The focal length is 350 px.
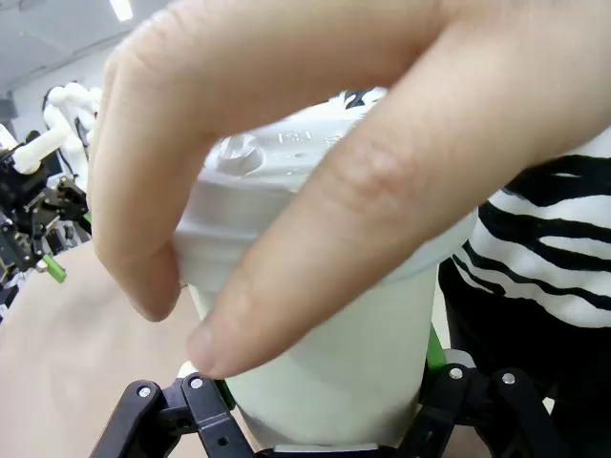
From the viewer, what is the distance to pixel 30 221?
333 mm

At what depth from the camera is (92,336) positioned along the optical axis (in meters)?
0.39

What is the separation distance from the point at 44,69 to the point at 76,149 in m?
4.73

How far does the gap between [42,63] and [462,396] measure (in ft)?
21.09

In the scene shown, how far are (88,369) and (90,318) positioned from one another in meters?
0.12

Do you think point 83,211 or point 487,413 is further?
point 83,211

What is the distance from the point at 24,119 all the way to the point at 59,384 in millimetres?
6269

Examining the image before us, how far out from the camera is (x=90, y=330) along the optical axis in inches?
15.90

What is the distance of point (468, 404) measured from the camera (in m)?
0.09

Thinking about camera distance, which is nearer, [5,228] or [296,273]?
[296,273]

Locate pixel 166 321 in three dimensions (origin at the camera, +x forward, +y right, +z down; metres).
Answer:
(0.394, -0.170, 0.104)

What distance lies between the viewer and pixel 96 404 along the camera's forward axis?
0.927 feet

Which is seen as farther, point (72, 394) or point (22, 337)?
point (22, 337)

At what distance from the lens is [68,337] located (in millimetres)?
397

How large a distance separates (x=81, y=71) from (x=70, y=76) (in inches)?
9.07

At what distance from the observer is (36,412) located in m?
0.27

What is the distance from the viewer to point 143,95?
5.2 cm

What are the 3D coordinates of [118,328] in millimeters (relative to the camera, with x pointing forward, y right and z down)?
(395, -243, 120)

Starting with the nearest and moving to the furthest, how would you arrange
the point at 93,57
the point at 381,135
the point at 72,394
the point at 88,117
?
the point at 381,135 < the point at 72,394 < the point at 88,117 < the point at 93,57

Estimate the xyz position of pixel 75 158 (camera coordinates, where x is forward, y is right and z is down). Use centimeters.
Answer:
(168.0, -134.0, -45.2)

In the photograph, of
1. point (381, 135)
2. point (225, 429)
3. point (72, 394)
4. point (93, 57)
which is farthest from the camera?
point (93, 57)

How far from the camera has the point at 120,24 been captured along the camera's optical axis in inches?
159.96

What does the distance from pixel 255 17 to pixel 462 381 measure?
0.11m
